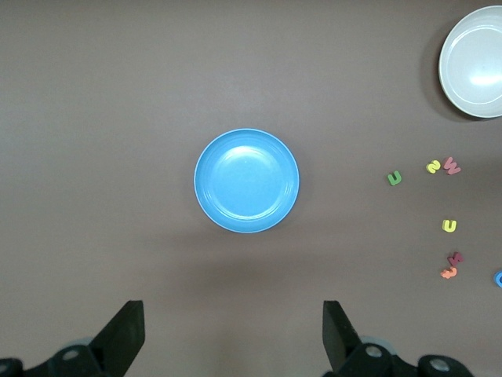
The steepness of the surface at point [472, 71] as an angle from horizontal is 1 deg.
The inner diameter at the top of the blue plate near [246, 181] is 7.3 in.
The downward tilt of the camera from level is 84 deg.
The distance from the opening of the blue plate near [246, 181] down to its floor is 0.7 in.
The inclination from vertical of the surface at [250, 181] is 90 deg.
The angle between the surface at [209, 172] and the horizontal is 22 deg.
